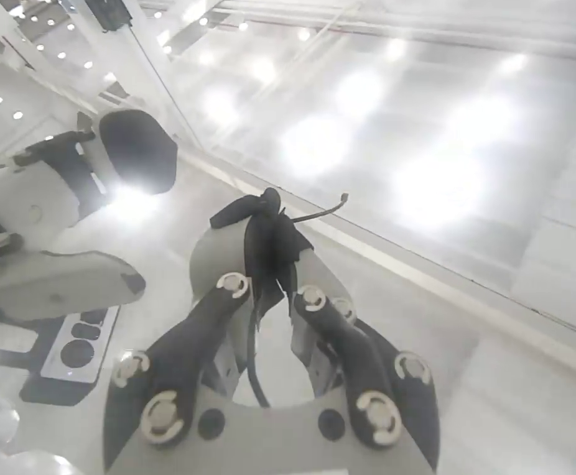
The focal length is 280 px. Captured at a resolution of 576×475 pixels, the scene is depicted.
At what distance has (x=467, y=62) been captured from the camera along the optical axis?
352.9 cm

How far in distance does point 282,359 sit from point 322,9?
5197mm

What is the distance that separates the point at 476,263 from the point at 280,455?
2869mm

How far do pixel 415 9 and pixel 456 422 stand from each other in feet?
16.472

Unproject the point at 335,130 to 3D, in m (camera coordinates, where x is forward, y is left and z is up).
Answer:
(3.498, -0.593, 1.368)

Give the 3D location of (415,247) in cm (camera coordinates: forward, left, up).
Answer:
(260.1, -115.7, -8.5)

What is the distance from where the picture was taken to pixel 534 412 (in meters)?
2.178

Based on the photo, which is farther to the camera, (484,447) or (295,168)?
(295,168)

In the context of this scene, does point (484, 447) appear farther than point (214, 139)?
No

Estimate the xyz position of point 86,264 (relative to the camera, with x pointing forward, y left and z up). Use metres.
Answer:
(0.132, 0.099, -0.013)

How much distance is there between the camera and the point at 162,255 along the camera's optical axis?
11.922 ft

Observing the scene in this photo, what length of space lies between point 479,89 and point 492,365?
299.8 cm

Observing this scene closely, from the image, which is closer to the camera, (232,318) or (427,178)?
(232,318)

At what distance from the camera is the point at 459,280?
2.368m

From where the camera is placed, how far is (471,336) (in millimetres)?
2550

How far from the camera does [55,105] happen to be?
5.167m

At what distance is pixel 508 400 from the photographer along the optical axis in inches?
87.98

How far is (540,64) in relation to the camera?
125.00 inches

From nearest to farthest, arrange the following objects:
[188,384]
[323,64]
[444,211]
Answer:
1. [188,384]
2. [444,211]
3. [323,64]

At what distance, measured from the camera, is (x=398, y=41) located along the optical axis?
13.015 ft

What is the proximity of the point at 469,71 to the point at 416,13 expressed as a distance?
50.42 inches

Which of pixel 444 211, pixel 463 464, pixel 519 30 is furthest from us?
pixel 519 30

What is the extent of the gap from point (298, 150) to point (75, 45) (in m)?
5.467
